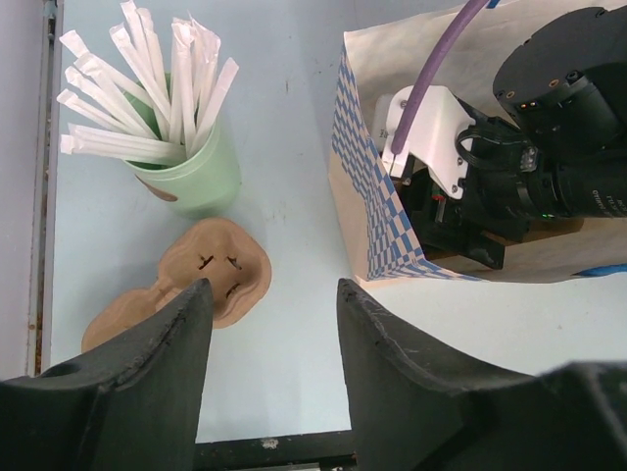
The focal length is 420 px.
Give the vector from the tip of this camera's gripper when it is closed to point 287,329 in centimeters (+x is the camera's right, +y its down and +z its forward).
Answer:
(-1.7, 9.2, 34.5)

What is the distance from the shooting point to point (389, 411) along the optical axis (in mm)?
79

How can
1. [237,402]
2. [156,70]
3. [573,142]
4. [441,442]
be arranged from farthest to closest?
[237,402] → [156,70] → [573,142] → [441,442]

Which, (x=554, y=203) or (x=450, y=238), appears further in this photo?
(x=450, y=238)

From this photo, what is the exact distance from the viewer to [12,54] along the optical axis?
1.809 feet

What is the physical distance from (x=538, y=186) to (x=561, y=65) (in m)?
0.080

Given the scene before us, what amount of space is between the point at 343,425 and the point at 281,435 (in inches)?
2.75

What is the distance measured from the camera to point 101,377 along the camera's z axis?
64 mm

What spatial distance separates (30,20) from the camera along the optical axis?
60.5 cm

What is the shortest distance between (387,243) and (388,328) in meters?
0.205

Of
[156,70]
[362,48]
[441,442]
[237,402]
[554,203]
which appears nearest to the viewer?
[441,442]

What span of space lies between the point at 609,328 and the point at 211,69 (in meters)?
0.514

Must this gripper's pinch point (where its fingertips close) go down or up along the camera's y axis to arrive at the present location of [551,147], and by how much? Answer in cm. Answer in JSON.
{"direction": "up", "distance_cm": 6.6}

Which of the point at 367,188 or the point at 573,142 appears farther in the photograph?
the point at 367,188

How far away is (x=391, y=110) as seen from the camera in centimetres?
29.3

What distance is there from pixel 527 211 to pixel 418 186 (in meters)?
0.076

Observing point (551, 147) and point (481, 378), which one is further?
point (551, 147)

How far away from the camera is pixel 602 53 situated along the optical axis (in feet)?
0.640

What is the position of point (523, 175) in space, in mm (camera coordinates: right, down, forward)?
(132, -38, 276)

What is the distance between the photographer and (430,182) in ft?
1.055

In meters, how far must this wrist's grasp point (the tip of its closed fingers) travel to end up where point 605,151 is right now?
0.194

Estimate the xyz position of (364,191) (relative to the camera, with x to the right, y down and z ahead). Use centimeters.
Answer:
(3.8, -3.3, 32.0)

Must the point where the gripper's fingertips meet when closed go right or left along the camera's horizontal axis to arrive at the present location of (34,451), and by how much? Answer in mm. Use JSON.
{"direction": "left", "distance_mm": 17}

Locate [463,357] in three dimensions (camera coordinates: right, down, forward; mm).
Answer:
(29, 24, 84)

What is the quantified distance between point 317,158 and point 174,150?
0.190m

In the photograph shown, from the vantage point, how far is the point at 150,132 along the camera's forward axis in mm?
426

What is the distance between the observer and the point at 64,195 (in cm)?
52.4
